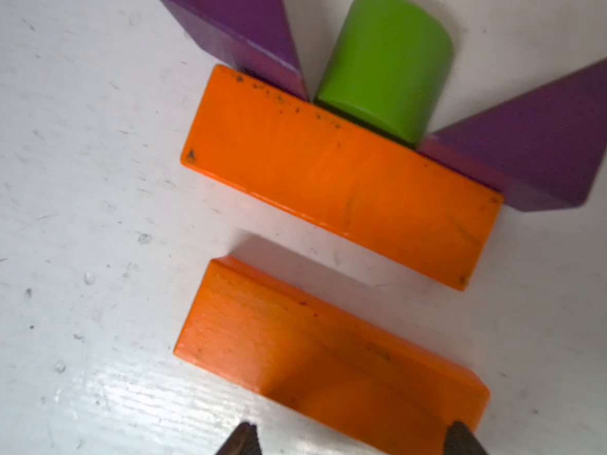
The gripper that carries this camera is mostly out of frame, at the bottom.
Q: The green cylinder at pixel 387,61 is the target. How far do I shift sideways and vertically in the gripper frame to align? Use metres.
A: Move 0.009 metres to the right and 0.087 metres up.
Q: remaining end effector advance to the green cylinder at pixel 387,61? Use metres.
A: 0.044 metres or so.
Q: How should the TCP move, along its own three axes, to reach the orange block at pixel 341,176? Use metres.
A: In the end effector's own frame, reaching the orange block at pixel 341,176 takes a move of 0.003 metres to the left, 0.060 metres up and 0.033 metres forward.
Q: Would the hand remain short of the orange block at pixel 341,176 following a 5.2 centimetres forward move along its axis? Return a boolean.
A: False
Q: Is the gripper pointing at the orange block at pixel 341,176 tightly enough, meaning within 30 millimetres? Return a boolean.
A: False
